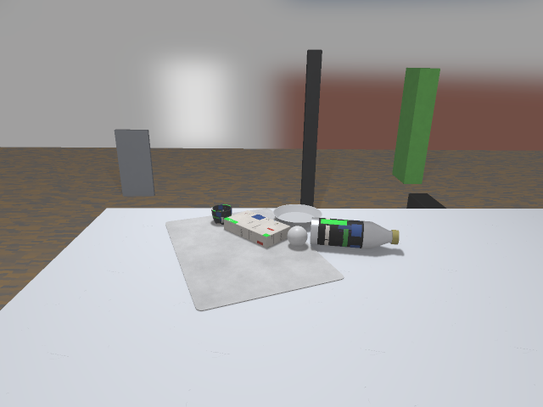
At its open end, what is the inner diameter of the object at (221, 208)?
About 0.045 meters

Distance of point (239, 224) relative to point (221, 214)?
About 0.068 meters

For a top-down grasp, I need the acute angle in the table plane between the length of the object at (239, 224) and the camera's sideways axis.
About 43°

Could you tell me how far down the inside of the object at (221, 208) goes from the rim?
About 0.029 meters

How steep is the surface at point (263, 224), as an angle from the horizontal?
About 0°

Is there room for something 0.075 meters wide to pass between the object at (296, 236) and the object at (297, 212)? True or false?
False

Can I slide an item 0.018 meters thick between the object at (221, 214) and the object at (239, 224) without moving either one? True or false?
False

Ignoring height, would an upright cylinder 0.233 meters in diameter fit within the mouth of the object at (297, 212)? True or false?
False

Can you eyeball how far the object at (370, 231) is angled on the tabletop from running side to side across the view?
About 9°

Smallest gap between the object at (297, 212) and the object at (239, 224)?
About 0.021 meters

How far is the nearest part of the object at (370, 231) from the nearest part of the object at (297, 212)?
About 0.033 meters

